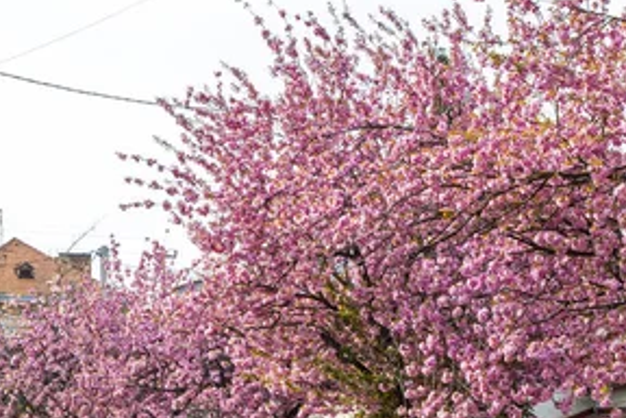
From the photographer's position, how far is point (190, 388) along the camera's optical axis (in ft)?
102

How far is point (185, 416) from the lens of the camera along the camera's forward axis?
34161 millimetres

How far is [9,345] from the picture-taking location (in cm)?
5002

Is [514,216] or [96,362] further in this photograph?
[96,362]

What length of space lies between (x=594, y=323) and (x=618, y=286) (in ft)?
2.98

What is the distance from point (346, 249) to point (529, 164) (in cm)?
729

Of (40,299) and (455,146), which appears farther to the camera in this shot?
(40,299)

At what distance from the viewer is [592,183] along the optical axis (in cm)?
1482

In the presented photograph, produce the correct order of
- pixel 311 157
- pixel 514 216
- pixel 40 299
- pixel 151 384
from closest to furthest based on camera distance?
pixel 514 216
pixel 311 157
pixel 151 384
pixel 40 299

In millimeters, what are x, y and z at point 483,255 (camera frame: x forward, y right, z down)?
(16445, 1565, 428)

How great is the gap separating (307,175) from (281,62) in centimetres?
429

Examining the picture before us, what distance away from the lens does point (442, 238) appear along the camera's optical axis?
15.2m

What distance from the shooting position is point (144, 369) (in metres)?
33.9

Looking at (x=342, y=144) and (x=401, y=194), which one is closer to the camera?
(x=401, y=194)

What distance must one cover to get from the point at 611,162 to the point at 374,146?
7.23 metres

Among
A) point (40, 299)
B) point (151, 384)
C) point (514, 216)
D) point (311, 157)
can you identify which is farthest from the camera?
point (40, 299)

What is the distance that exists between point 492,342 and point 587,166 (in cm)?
332

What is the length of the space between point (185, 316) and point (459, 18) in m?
6.00

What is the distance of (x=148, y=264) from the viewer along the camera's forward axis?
133 feet

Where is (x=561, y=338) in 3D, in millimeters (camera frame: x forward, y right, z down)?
(16620, 2317, 1204)

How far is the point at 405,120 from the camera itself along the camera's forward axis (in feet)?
75.2

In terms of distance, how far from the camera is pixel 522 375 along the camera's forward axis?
22.1 metres

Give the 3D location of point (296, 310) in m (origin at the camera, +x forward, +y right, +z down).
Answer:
(23.36, -0.21, 1.31)
